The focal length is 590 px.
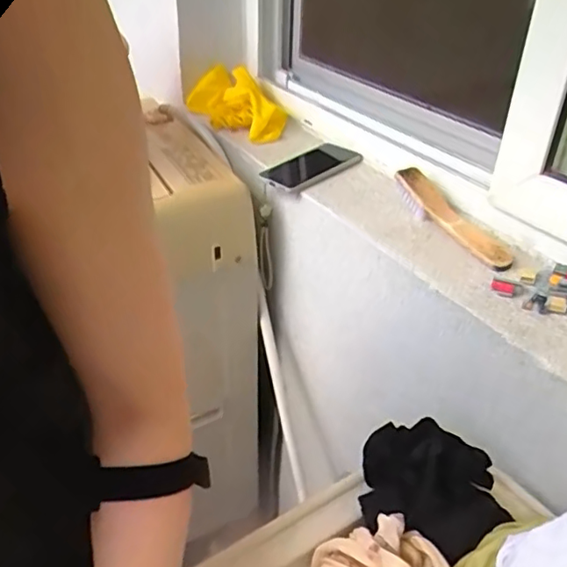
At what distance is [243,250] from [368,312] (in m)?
0.222

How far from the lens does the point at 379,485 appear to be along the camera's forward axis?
0.590 metres

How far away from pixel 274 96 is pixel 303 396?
530mm

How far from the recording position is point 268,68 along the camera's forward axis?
1129mm

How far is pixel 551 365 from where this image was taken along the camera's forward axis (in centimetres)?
55.3

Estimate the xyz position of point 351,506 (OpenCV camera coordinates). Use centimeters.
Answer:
(6.6, 21.6, 56.5)

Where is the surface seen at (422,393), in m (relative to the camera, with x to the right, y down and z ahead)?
(0.174, 0.137, 0.730)

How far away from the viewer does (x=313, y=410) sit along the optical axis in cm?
97.7

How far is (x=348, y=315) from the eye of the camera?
2.754ft

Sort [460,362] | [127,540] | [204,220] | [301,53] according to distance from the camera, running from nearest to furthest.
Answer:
1. [127,540]
2. [460,362]
3. [204,220]
4. [301,53]

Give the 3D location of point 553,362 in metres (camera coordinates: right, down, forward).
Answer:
(0.256, 0.075, 0.554)

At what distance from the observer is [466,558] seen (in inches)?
19.97

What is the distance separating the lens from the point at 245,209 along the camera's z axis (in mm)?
879

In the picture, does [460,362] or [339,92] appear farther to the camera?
[339,92]

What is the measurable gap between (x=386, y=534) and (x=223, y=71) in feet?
2.921

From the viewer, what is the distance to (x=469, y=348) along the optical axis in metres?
0.626

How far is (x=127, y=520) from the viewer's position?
14.63 inches

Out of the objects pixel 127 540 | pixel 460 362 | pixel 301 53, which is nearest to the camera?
pixel 127 540

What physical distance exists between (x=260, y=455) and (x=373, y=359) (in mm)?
354

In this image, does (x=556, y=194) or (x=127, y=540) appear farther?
(x=556, y=194)

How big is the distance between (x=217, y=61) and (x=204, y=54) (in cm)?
2.8

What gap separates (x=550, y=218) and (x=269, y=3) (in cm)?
66.5

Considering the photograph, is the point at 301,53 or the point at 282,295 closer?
the point at 282,295
